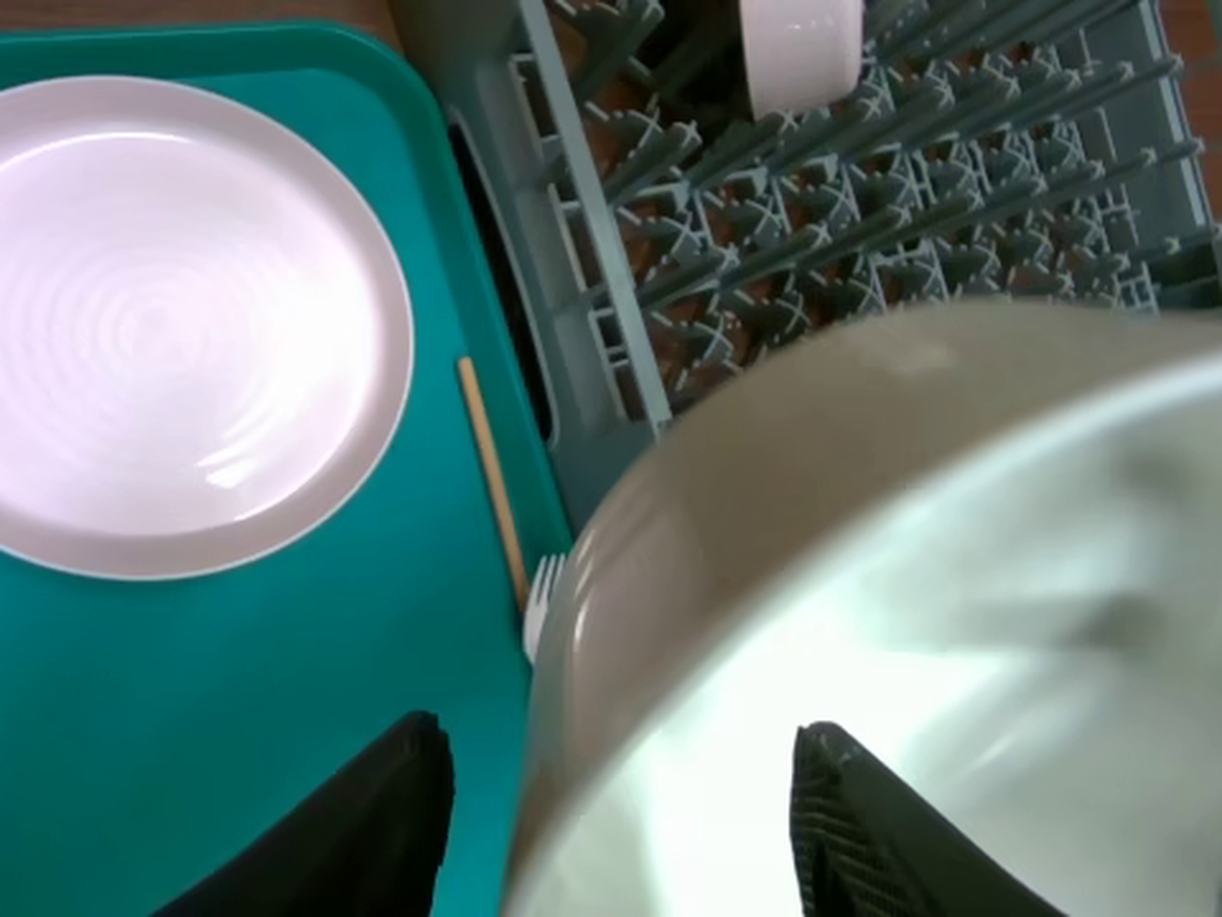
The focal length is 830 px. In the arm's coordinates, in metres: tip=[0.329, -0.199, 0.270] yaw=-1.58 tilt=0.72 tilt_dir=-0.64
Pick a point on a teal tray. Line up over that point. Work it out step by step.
Teal tray: pixel (75, 727)
Spot straight below the gripper: (309, 604)
Offset right in the image ≈ -0.080 m
Offset up in the image ≈ -0.043 m
Image right, in the arm's axes = (cos(yaw), sin(yaw)) = (cos(-1.58), sin(-1.58)) = (-0.009, -1.000)
Image up, in the arm's axes = (-sin(yaw), cos(yaw)) = (1.000, -0.009)
Move = offset right * image right + offset up * image up = -0.080 * (-0.009, -1.000) + (-0.043) * (1.000, -0.009) = (-0.042, 0.080) m
Goal = tip + move = (0.329, -0.199) + (-0.042, 0.080) = (0.287, -0.119) m
Distance to move = sqrt((-0.042)^2 + 0.080^2) = 0.090 m
Lined up to begin with (within 0.02 m)? 0.090 >= 0.02, so no
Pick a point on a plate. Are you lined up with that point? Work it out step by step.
Plate: pixel (120, 306)
Spot straight below the gripper: (309, 604)
Offset right in the image ≈ -0.074 m
Offset up in the image ≈ 0.113 m
Image right, in the arm's axes = (cos(yaw), sin(yaw)) = (cos(-1.58), sin(-1.58)) = (-0.009, -1.000)
Image up, in the arm's axes = (-sin(yaw), cos(yaw)) = (1.000, -0.009)
Move = offset right * image right + offset up * image up = -0.074 * (-0.009, -1.000) + 0.113 * (1.000, -0.009) = (0.114, 0.073) m
Goal = tip + move = (0.329, -0.199) + (0.114, 0.073) = (0.443, -0.126) m
Distance to move = sqrt(0.114^2 + 0.073^2) = 0.135 m
Lined up (within 0.02 m)? 0.135 >= 0.02, so no
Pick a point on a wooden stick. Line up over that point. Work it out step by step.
Wooden stick: pixel (464, 365)
Spot straight below the gripper: (309, 604)
Offset right in the image ≈ 0.060 m
Offset up in the image ≈ 0.105 m
Image right, in the arm's axes = (cos(yaw), sin(yaw)) = (cos(-1.58), sin(-1.58)) = (-0.009, -1.000)
Image up, in the arm's axes = (-sin(yaw), cos(yaw)) = (1.000, -0.009)
Move = offset right * image right + offset up * image up = 0.060 * (-0.009, -1.000) + 0.105 * (1.000, -0.009) = (0.104, -0.061) m
Goal = tip + move = (0.329, -0.199) + (0.104, -0.061) = (0.433, -0.260) m
Distance to move = sqrt(0.104^2 + (-0.061)^2) = 0.121 m
Lined up to begin with (within 0.02 m)? 0.121 >= 0.02, so no
